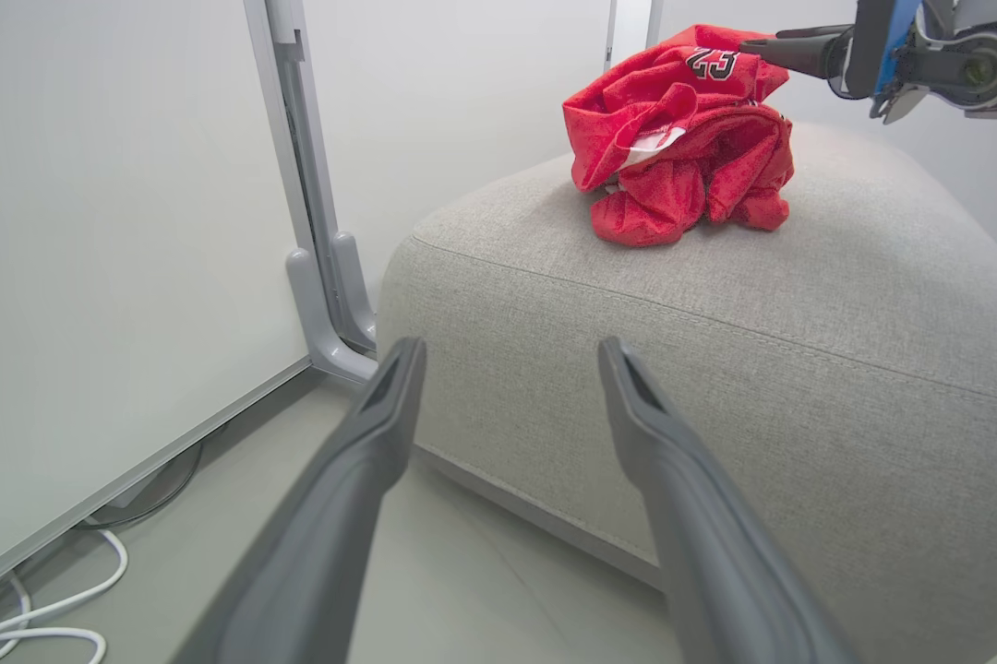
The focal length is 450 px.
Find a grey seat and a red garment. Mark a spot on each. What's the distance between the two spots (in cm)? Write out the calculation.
Grey seat: at (852, 342), depth ~ 26.3 cm
Red garment: at (692, 86), depth ~ 32.4 cm
Offset in the image plane ~ 19.8 cm
Depth offset = 32.4 - 26.3 = 6.1 cm
Distance = sqrt(offset in the image plane**2 + depth offset**2) = sqrt(19.8**2 + 6.1**2) = 20.7 cm
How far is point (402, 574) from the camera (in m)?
0.474
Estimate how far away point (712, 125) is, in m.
0.308
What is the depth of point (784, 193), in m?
0.416
